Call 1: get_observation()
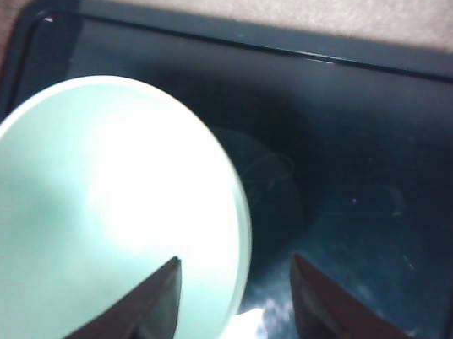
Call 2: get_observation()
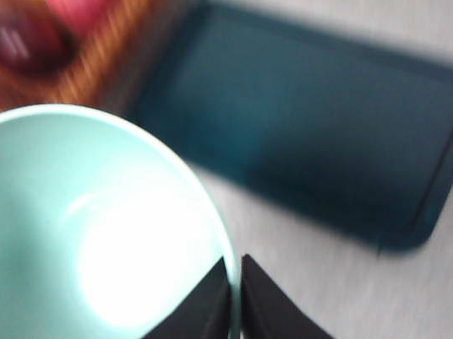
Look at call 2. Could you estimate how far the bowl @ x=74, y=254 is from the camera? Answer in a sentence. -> I'd say 17.0 centimeters.
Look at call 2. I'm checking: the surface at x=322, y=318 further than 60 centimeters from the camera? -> No.
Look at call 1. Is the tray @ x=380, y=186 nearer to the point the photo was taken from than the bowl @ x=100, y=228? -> Yes.
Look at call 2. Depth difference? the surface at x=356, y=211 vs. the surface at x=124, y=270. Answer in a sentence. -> Depth difference is 10.9 centimeters.
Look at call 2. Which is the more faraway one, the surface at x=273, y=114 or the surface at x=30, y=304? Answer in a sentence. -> The farther one is the surface at x=273, y=114.
